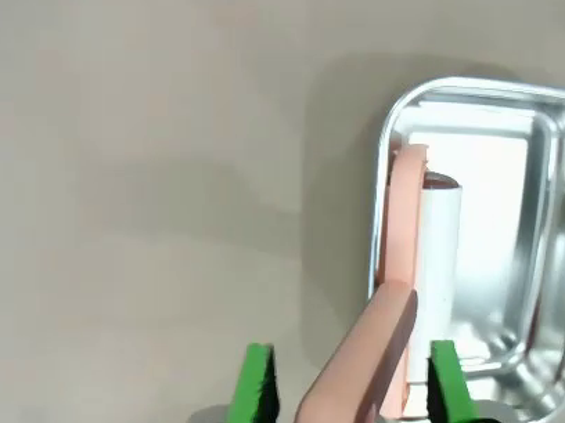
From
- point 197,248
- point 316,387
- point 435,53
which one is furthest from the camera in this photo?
point 197,248

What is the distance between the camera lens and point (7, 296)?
0.274 meters

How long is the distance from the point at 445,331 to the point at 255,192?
0.120 metres

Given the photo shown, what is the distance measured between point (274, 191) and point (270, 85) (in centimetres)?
5.5

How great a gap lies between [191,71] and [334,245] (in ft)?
0.392

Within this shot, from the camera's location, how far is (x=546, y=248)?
265mm

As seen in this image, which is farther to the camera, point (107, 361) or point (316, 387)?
point (107, 361)

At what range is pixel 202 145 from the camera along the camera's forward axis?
10.09 inches

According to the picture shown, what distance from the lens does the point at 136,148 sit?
0.837 feet

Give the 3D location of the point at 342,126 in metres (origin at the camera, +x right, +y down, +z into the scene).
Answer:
(0.030, -0.044, 0.256)

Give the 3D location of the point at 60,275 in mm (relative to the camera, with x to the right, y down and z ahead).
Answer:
(-129, 36, 271)

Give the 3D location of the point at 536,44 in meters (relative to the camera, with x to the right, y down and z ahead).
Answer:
(0.139, -0.096, 0.245)

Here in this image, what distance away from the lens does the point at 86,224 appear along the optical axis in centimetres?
26.5

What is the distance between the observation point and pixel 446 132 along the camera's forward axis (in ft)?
0.839

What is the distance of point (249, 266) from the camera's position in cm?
27.4

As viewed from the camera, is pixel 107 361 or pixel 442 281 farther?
pixel 107 361

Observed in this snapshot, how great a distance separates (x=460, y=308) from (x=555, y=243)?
0.228 ft

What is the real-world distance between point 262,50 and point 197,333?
161 mm

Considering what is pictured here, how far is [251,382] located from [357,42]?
183 mm

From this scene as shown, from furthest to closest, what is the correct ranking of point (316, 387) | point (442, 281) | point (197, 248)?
point (197, 248) → point (442, 281) → point (316, 387)

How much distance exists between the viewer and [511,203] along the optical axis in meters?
0.268

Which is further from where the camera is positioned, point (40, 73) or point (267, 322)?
point (267, 322)

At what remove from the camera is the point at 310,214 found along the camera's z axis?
26.7cm
